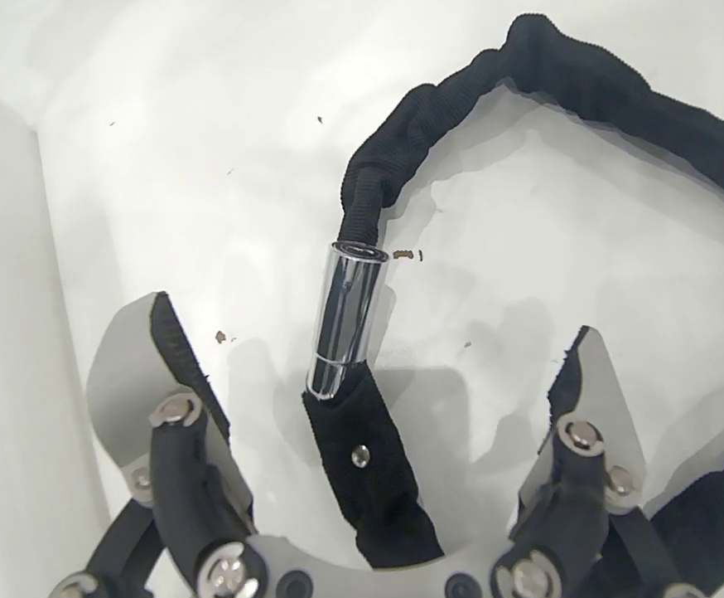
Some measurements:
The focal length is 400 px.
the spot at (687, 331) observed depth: 13 cm.
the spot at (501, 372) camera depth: 14 cm.
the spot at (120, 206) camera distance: 19 cm.
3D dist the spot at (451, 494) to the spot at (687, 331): 10 cm.
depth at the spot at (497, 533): 13 cm.
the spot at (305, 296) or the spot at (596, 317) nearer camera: The spot at (596, 317).
